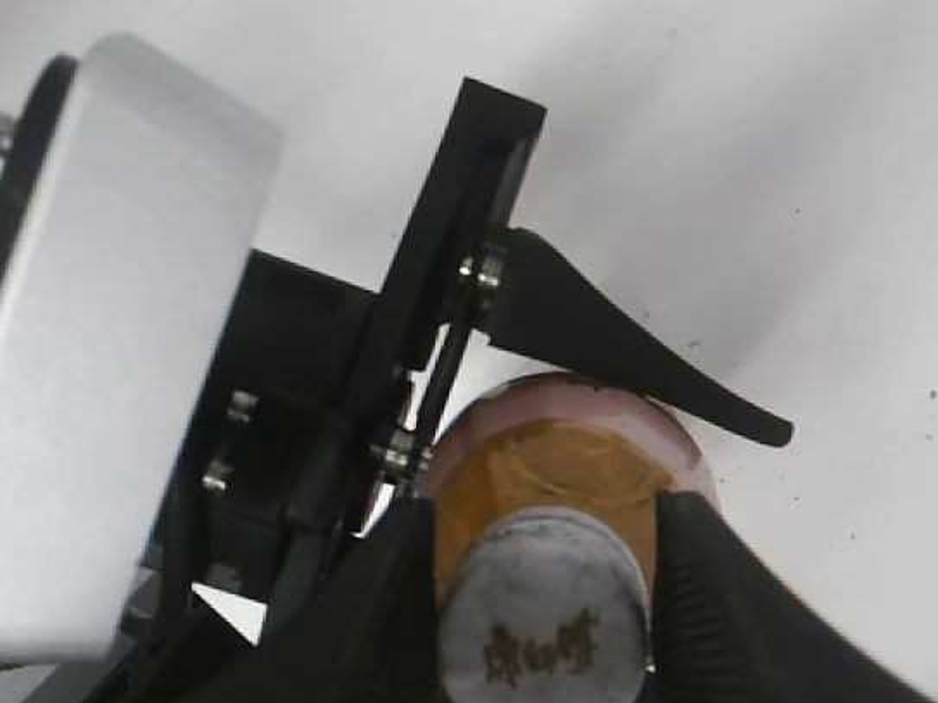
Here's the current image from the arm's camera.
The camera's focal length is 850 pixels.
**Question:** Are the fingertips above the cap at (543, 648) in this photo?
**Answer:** yes

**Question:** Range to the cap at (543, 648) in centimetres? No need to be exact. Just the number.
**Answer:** 11

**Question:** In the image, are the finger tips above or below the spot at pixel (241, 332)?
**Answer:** below

